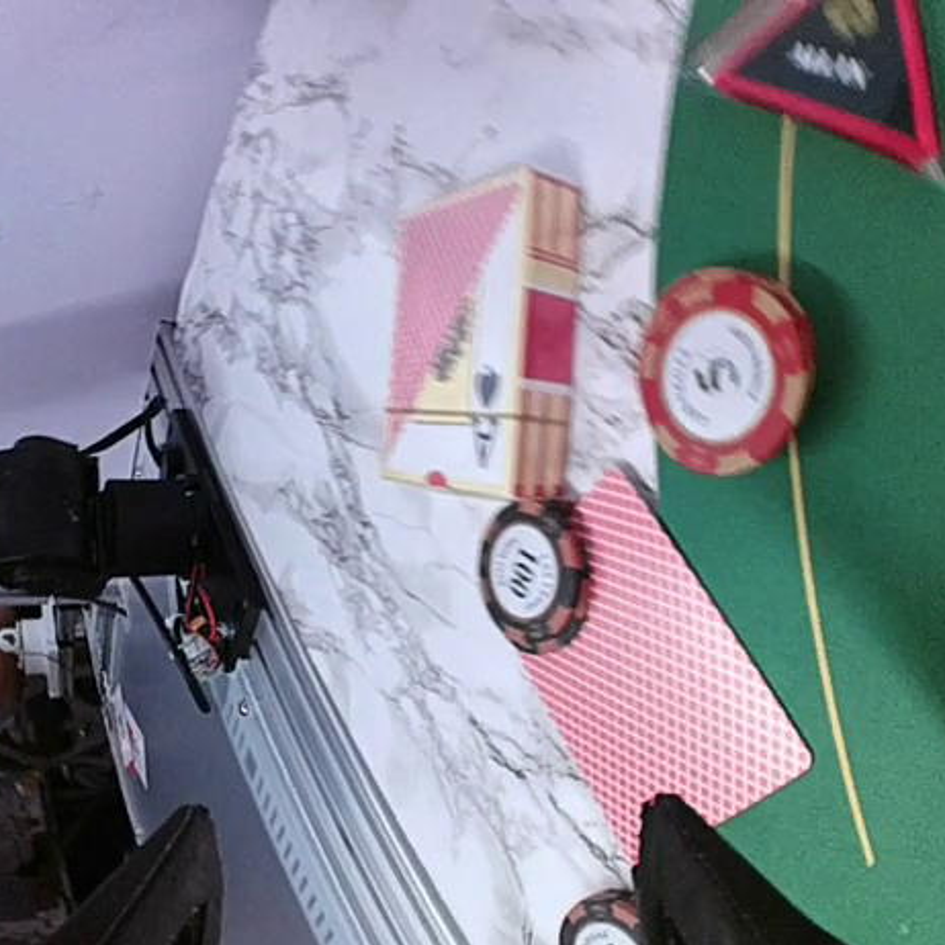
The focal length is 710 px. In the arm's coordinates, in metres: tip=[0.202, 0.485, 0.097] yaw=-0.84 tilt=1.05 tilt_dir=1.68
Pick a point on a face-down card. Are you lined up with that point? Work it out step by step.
Face-down card: at (665, 676)
Going straight down, the gripper lands at: (736, 728)
Offset right in the image ~ -0.021 m
Offset up in the image ~ 0.011 m
Image right, in the arm's axes = (cos(yaw), sin(yaw)) = (cos(-0.84), sin(-0.84)) = (0.667, -0.745)
Image up, in the arm's axes = (-sin(yaw), cos(yaw)) = (0.745, 0.667)
Move = offset right * image right + offset up * image up = -0.021 * (0.667, -0.745) + 0.011 * (0.745, 0.667) = (-0.006, 0.023) m
New position = tip + move = (0.202, 0.485) + (-0.006, 0.023) = (0.196, 0.508) m
Length of the move = sqrt((-0.006)**2 + 0.023**2) = 0.024 m
Lined up (within 0.02 m)? 0.024 >= 0.02, so no
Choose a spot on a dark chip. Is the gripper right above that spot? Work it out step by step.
Dark chip: at (532, 577)
Going straight down, the gripper lands at: (736, 728)
Offset right in the image ~ -0.060 m
Offset up in the image ~ 0.034 m
Image right, in the arm's axes = (cos(yaw), sin(yaw)) = (cos(-0.84), sin(-0.84)) = (0.667, -0.745)
Image up, in the arm's axes = (-sin(yaw), cos(yaw)) = (0.745, 0.667)
Move = offset right * image right + offset up * image up = -0.060 * (0.667, -0.745) + 0.034 * (0.745, 0.667) = (-0.015, 0.067) m
New position = tip + move = (0.202, 0.485) + (-0.015, 0.067) = (0.187, 0.552) m
Length of the move = sqrt((-0.015)**2 + 0.067**2) = 0.069 m
Lined up (within 0.02 m)? 0.069 >= 0.02, so no
